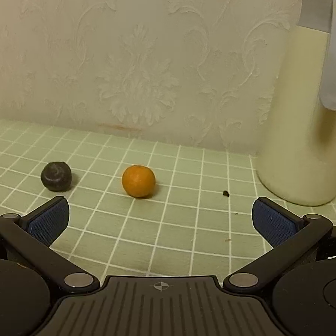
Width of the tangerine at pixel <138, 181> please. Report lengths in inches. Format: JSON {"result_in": 1.6}
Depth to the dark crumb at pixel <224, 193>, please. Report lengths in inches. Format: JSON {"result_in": 13.9}
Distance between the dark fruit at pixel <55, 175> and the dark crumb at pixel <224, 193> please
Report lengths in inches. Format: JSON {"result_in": 8.5}
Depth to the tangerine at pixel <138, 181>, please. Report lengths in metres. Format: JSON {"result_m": 0.324}
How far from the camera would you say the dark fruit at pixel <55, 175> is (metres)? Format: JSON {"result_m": 0.327}
